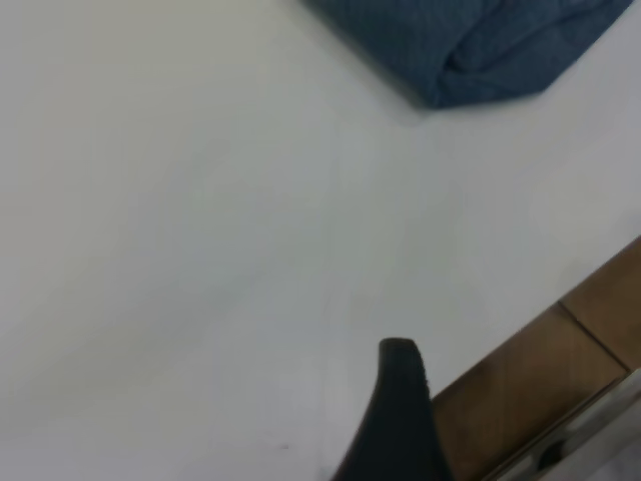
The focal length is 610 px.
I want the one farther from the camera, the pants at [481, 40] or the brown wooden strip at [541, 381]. the brown wooden strip
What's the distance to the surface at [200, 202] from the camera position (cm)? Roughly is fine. 49 cm
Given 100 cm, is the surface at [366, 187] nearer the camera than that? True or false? true
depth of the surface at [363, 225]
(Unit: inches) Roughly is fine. 19 in
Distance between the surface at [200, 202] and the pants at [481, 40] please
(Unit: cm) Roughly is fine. 26 cm
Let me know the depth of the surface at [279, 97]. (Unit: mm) 526 mm
